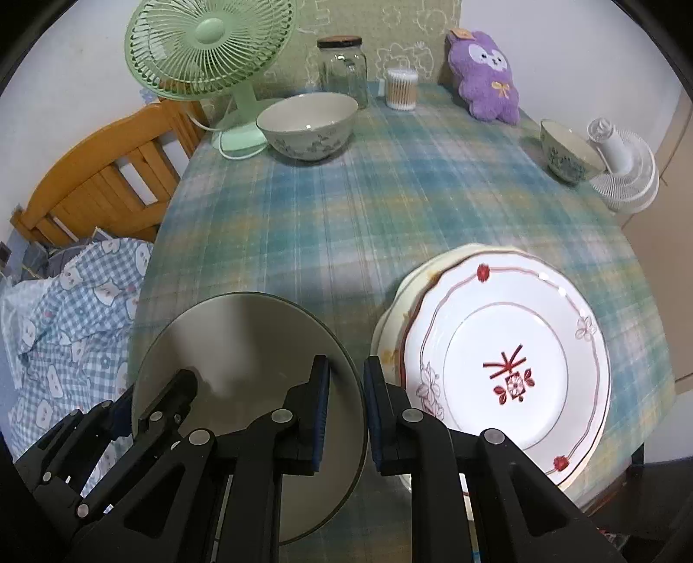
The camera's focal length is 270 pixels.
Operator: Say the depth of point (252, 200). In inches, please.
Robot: Around 11.4 inches
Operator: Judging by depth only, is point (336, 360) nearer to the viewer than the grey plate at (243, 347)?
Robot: Yes
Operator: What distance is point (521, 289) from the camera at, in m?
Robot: Around 0.173 metres
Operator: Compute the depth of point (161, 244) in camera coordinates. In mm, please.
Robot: Around 273 millimetres
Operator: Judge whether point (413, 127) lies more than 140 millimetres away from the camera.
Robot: Yes
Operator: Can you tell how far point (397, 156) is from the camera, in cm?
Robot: Around 30.9 centimetres
